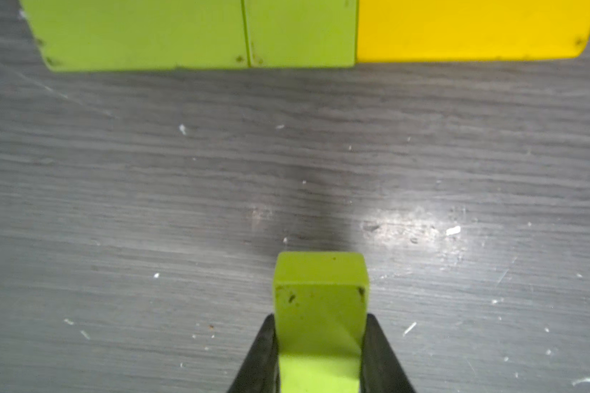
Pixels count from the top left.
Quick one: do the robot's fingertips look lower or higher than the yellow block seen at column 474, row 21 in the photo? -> lower
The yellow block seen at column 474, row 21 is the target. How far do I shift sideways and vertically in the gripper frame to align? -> 4.2 centimeters to the right; 9.8 centimeters up
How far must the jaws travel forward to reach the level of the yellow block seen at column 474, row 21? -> about 1.3 centimeters
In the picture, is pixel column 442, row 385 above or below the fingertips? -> below
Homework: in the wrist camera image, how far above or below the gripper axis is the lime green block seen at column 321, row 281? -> 3.4 centimeters up
